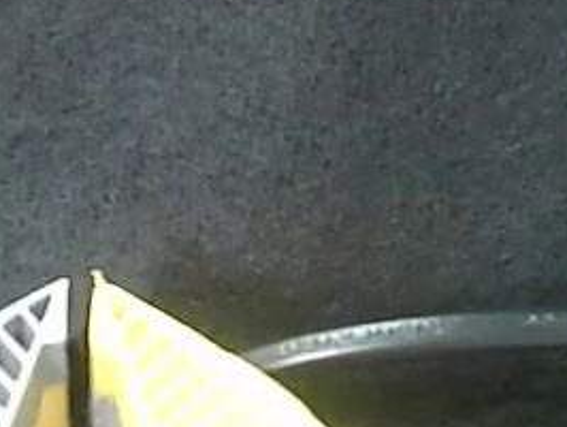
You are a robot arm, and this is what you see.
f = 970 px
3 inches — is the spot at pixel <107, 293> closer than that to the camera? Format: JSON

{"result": false}

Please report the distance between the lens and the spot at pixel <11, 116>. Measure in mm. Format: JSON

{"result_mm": 135}

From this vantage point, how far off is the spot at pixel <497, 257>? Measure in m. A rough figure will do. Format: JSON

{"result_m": 0.13}

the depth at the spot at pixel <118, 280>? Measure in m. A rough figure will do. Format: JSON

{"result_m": 0.13}

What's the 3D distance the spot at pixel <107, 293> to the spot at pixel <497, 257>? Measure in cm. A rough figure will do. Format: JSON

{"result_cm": 5}

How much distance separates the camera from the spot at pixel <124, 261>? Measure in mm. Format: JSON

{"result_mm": 134}

